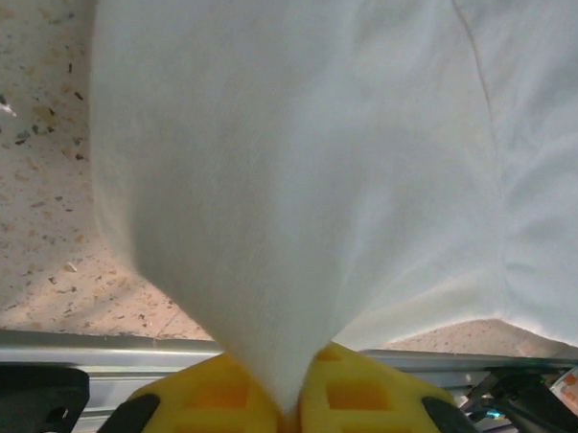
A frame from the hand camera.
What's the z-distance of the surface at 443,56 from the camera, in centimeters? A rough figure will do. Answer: The camera sees the surface at 443,56 at a depth of 14 cm.
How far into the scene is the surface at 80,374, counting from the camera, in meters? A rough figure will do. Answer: Relative to the camera, the surface at 80,374 sits at a depth of 0.16 m.
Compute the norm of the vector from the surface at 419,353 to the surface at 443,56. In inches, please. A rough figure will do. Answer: Between the surface at 419,353 and the surface at 443,56, the distance is 9 in.
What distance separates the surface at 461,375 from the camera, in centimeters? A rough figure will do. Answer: From the lens, the surface at 461,375 is about 37 cm away.
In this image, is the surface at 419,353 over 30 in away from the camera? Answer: no
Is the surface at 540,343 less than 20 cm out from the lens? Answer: no
